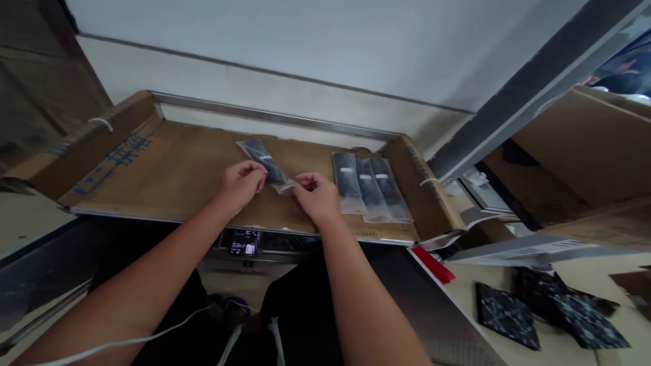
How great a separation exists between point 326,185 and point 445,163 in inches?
10.81

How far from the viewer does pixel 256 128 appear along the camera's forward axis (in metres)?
0.538

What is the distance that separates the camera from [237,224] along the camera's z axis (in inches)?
13.71

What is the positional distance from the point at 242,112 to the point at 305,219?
14.77 inches

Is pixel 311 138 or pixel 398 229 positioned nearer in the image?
pixel 398 229

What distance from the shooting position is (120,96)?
15.87 inches

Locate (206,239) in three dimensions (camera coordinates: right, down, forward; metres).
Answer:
(-0.170, 0.105, 0.285)

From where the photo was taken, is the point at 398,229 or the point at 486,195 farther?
the point at 486,195

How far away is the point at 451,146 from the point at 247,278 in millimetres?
868

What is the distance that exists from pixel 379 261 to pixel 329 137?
42.5 cm

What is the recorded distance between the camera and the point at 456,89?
492 mm

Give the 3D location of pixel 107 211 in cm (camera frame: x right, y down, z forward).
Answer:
(-34.5, 6.0, 29.4)

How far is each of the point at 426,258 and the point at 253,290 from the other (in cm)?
67.5

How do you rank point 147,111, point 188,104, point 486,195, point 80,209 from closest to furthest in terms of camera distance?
point 80,209, point 147,111, point 188,104, point 486,195

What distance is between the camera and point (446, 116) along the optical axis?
1.822 feet

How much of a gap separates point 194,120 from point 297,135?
26.9 centimetres

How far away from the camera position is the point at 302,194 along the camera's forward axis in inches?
15.02

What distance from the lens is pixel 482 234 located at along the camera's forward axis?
1.324 metres

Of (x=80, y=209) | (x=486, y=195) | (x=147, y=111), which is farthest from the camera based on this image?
(x=486, y=195)

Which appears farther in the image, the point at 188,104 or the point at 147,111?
the point at 188,104

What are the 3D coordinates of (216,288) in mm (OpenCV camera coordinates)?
(-414, 530, 773)

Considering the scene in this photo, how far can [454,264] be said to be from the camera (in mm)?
1377

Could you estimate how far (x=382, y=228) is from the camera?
0.437 meters
